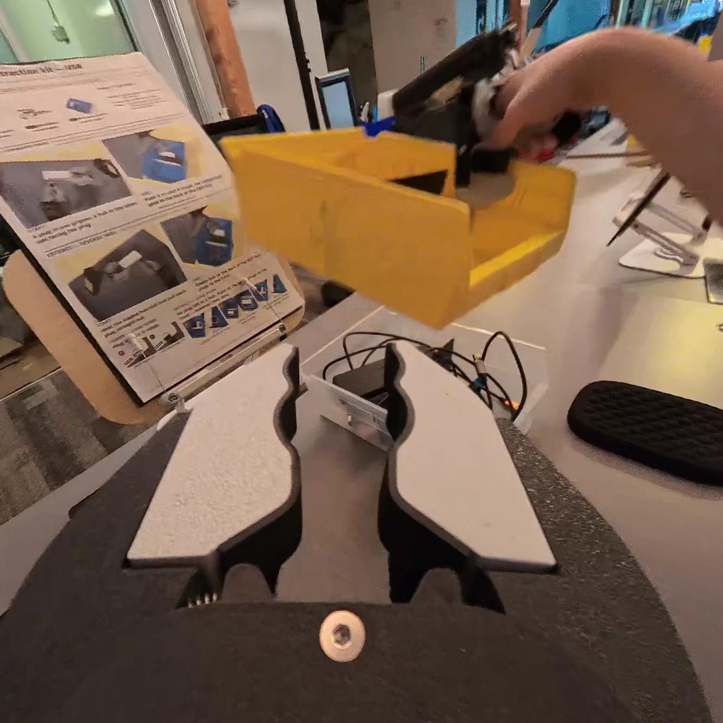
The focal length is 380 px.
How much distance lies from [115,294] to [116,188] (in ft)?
0.44

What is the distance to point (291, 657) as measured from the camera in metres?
0.05

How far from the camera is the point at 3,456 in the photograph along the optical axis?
5.813 ft

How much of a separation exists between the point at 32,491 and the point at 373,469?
1.82 m

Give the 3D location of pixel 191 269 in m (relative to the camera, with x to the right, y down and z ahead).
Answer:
(-0.235, -0.125, 0.515)

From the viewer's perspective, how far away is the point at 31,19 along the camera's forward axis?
3.79 meters

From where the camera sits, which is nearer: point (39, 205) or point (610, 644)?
point (610, 644)

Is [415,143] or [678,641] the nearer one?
[678,641]

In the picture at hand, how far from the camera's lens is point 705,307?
696 millimetres

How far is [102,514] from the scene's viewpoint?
0.215 ft

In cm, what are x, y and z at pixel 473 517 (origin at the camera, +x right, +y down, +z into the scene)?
(2.0, 2.9, 6.9)

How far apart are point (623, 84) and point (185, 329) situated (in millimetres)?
521

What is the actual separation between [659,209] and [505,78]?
2.570 feet

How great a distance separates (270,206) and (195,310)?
209 millimetres

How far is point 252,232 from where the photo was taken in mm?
428

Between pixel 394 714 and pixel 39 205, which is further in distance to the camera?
pixel 39 205

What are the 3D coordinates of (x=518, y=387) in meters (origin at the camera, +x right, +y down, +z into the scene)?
(0.230, 0.040, 0.567)

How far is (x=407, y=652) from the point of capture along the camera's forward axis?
4.7cm

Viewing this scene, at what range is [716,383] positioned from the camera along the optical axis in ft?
1.81

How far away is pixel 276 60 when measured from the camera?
4726 mm

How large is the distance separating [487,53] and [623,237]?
2.903 ft
